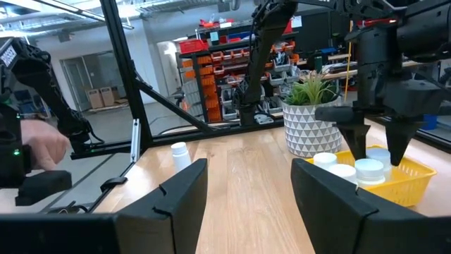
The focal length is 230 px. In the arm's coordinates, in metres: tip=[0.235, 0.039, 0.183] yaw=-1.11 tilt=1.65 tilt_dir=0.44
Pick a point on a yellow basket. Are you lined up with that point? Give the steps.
Yellow basket: at (403, 190)
Spot straight below the gripper: below the picture
Error right in the picture ≈ 0.206 m
Error up in the picture ≈ 0.175 m
Picture right, in the arm's axes = (cos(yaw), sin(yaw)) = (cos(-1.11), sin(-1.11)) = (0.445, -0.896)
Picture up, in the arm's axes = (-sin(yaw), cos(yaw)) = (0.896, 0.445)
Move = error right * picture right + error up * picture up = 0.206 * (0.445, -0.896) + 0.175 * (0.896, 0.445) = (0.248, -0.107) m
Goal = tip + move = (0.235, 0.039) + (0.248, -0.107) = (0.483, -0.068) m
Distance to move = sqrt(0.248^2 + (-0.107)^2) = 0.270 m
Lined up (within 0.02 m)? 0.270 >= 0.02, so no
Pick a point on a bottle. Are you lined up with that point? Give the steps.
Bottle: at (368, 166)
Spot straight below the gripper: below the picture
Error right in the picture ≈ 0.173 m
Error up in the picture ≈ 0.199 m
Picture right, in the arm's axes = (cos(yaw), sin(yaw)) = (cos(-1.11), sin(-1.11)) = (0.445, -0.896)
Picture up, in the arm's axes = (-sin(yaw), cos(yaw)) = (0.896, 0.445)
Move = error right * picture right + error up * picture up = 0.173 * (0.445, -0.896) + 0.199 * (0.896, 0.445) = (0.255, -0.066) m
Goal = tip + move = (0.235, 0.039) + (0.255, -0.066) = (0.490, -0.027) m
Distance to move = sqrt(0.255^2 + (-0.066)^2) = 0.263 m
Lined up (within 0.02 m)? 0.263 >= 0.02, so no
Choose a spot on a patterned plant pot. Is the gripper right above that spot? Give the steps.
Patterned plant pot: at (312, 136)
Spot straight below the gripper: below the picture
Error right in the picture ≈ 0.158 m
Error up in the picture ≈ 0.385 m
Picture right, in the arm's axes = (cos(yaw), sin(yaw)) = (cos(-1.11), sin(-1.11)) = (0.445, -0.896)
Picture up, in the arm's axes = (-sin(yaw), cos(yaw)) = (0.896, 0.445)
Move = error right * picture right + error up * picture up = 0.158 * (0.445, -0.896) + 0.385 * (0.896, 0.445) = (0.415, 0.030) m
Goal = tip + move = (0.235, 0.039) + (0.415, 0.030) = (0.650, 0.069) m
Distance to move = sqrt(0.415^2 + 0.030^2) = 0.416 m
Lined up (within 0.02 m)? 0.416 >= 0.02, so no
